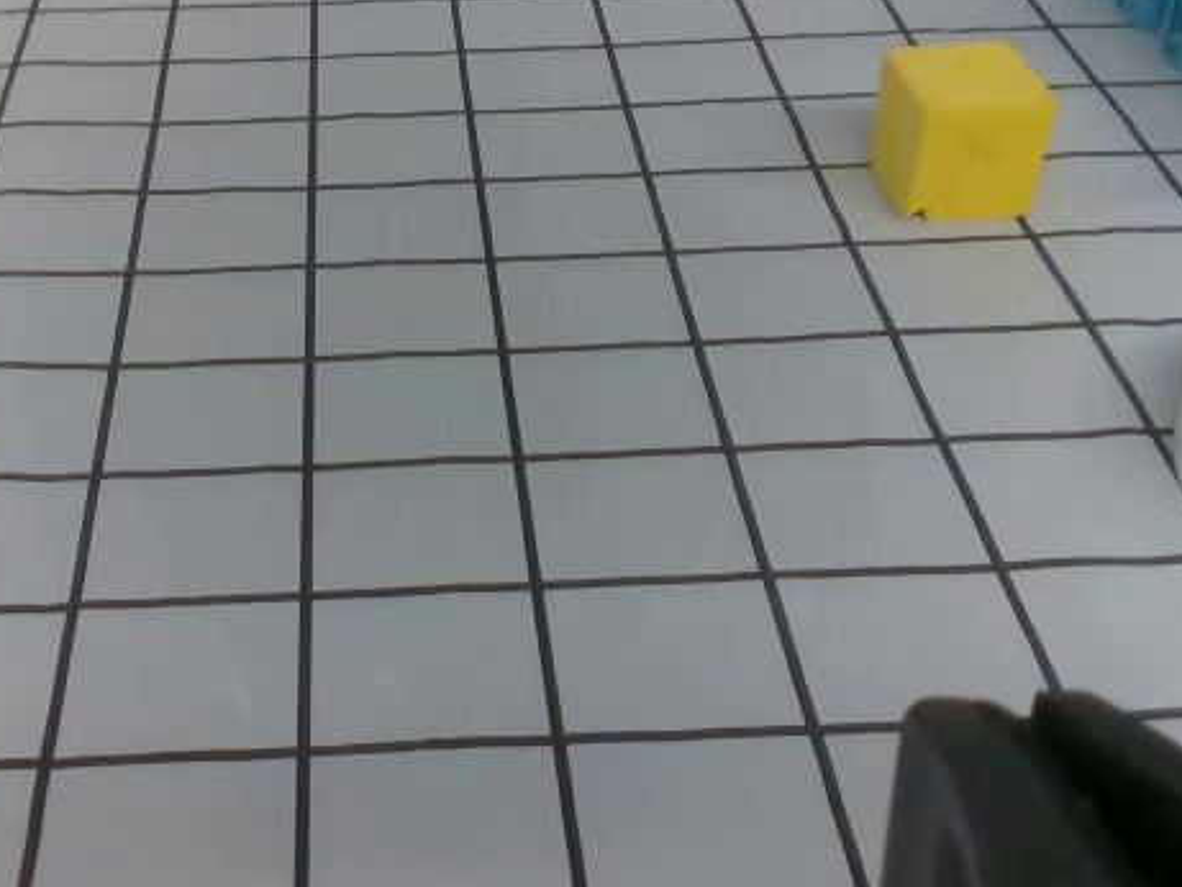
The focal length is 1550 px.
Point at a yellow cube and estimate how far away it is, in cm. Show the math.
Position in the image: (965, 129)
Edge pixels: (870, 132), (1049, 132)
Size in the image = 1049 - 870 = 179 px
Real size ≈ 5.2 cm
Distance = focal length × real size / size in the image = 1550 × 5.2 / 179 = 45.0 cm
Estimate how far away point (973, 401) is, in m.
0.401
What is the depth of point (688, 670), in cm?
33.2
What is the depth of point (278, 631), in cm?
34.2
